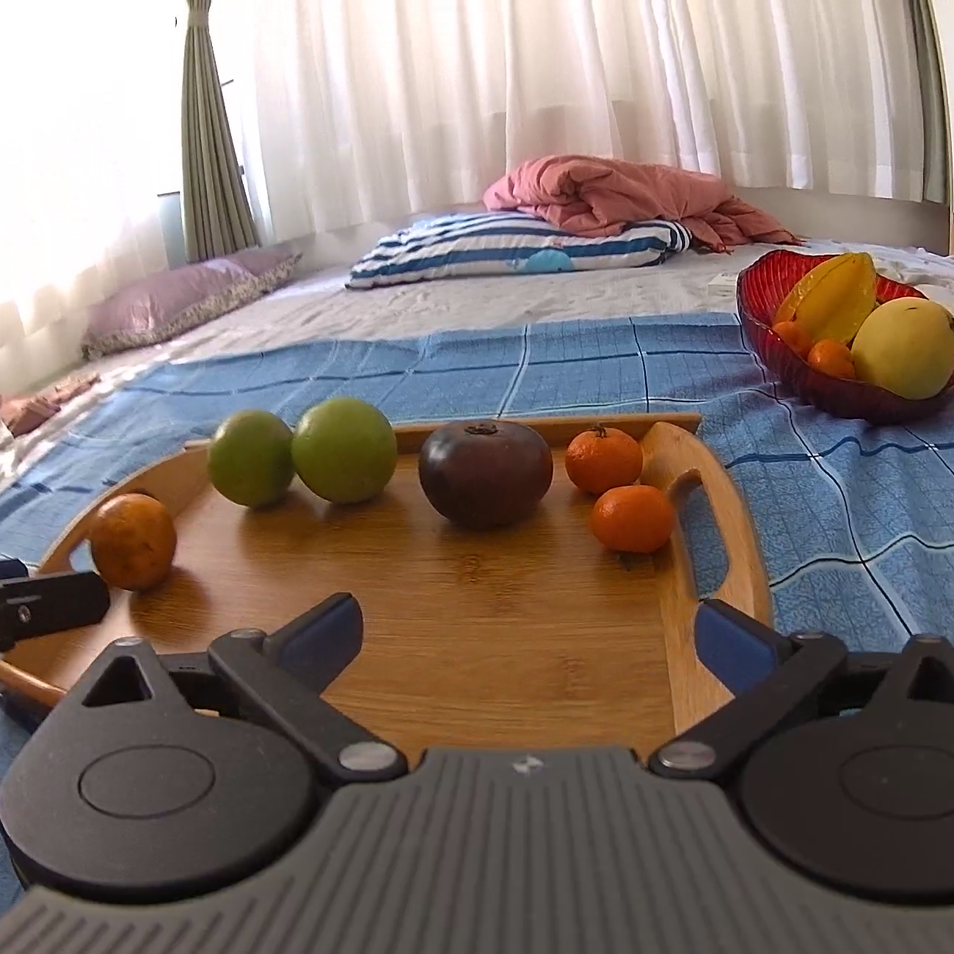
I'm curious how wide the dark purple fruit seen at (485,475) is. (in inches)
Maybe 2.5in.
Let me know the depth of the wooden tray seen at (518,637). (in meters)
0.207m, roughly.
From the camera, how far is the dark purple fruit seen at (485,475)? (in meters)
About 0.252m from the camera.
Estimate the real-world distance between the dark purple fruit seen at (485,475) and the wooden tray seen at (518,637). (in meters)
Approximately 0.079m.
